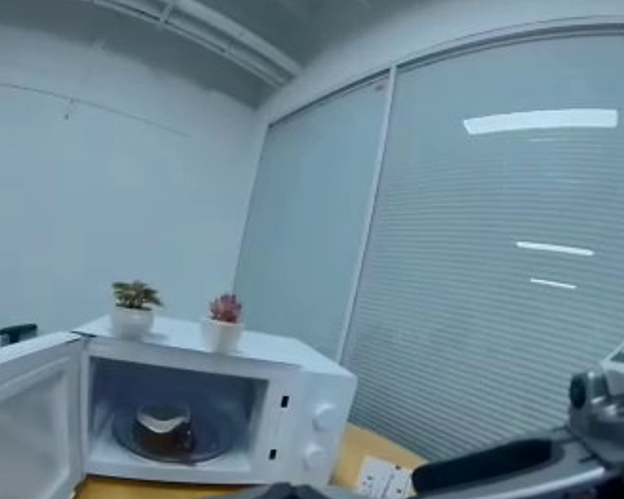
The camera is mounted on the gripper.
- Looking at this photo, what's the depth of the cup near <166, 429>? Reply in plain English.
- The depth is 36 centimeters.
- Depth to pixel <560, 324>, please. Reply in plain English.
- Close to 70 centimeters.
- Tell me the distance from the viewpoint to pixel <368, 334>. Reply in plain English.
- 115 centimeters.
